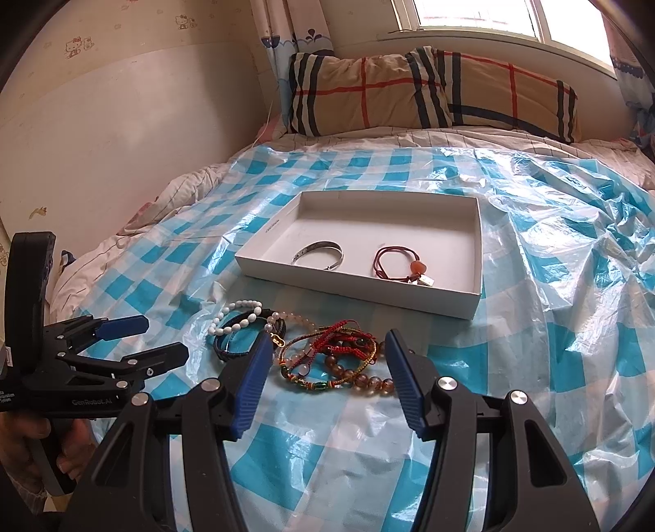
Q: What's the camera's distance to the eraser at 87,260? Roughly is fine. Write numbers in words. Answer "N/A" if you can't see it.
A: N/A
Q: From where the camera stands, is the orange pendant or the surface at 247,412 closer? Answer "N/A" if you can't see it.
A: the surface at 247,412
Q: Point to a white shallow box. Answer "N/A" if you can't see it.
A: 360,295
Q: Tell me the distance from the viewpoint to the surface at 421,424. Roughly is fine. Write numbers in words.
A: six centimetres
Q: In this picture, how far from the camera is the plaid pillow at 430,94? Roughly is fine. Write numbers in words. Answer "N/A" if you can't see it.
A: sixty-five centimetres
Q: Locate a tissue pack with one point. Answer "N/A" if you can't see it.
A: N/A
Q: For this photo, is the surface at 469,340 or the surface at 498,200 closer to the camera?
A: the surface at 469,340
